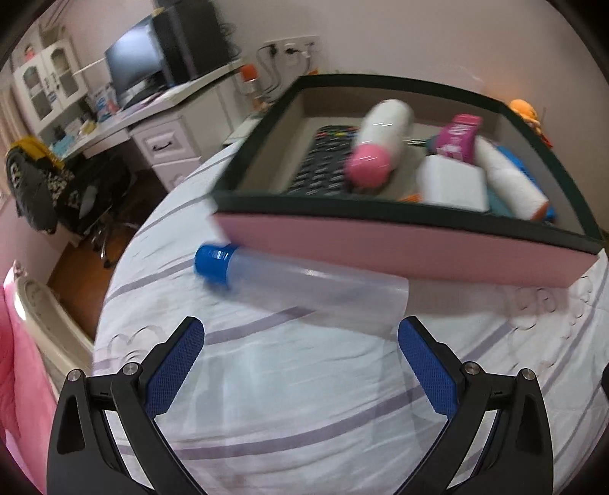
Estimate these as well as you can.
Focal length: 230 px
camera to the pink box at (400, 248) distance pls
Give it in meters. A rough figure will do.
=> It's roughly 0.11 m from the lens.
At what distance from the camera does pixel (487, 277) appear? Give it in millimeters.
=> Around 105 mm.
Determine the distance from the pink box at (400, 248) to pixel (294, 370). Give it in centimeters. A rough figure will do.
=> 8 cm
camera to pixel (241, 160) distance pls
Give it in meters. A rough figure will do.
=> I'd estimate 0.14 m.
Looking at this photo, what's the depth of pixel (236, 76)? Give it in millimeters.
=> That's 810 mm.
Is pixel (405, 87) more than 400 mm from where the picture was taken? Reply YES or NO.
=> NO
